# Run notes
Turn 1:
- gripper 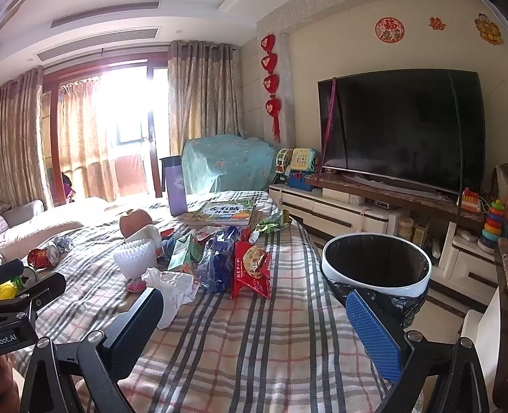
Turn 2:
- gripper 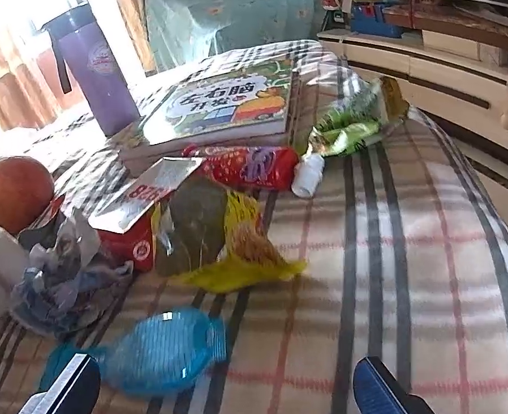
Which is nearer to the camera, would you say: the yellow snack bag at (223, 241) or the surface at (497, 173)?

the yellow snack bag at (223, 241)

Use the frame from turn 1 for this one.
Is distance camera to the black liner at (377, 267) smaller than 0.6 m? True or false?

true

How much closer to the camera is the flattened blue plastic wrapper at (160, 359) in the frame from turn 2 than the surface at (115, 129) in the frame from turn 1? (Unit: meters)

3.01 m

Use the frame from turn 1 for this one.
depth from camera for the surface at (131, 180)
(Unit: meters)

3.50 m

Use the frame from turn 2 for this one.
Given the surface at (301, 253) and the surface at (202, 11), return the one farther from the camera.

the surface at (202, 11)

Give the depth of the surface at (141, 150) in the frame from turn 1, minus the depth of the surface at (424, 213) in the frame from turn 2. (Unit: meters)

3.34 m

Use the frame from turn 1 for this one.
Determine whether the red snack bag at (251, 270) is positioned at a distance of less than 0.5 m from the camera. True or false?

true

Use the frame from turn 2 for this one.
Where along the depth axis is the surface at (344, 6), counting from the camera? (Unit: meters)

1.41 m

